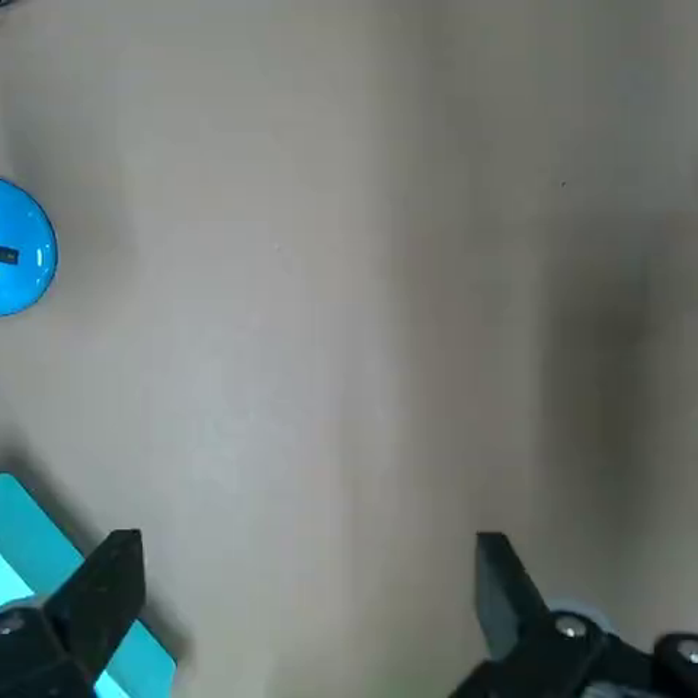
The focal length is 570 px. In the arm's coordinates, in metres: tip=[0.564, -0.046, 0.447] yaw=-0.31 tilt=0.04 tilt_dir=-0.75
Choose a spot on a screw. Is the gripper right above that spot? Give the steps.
Screw: pixel (694, 650)
Spot straight below the gripper: (324, 343)
Error right in the image ≈ 0.062 m
Error up in the image ≈ 0.013 m (measured parallel to the ground, though from here the point appears below the landing spot)
Image right, in the arm's axes = (cos(yaw), sin(yaw)) = (cos(-0.31), sin(-0.31)) = (0.952, -0.305)
Image up, in the arm's axes = (-sin(yaw), cos(yaw)) = (0.305, 0.952)
Move = error right · image right + error up · image up = 0.062 · (0.952, -0.305) + 0.013 · (0.305, 0.952) = (0.063, -0.007) m
Goal = tip + move = (0.564, -0.046) + (0.063, -0.007) = (0.627, -0.053) m
Distance to move = √(0.063² + (-0.007)²) = 0.063 m
Lined up (within 0.02 m)? 0.063 ≥ 0.02, so no
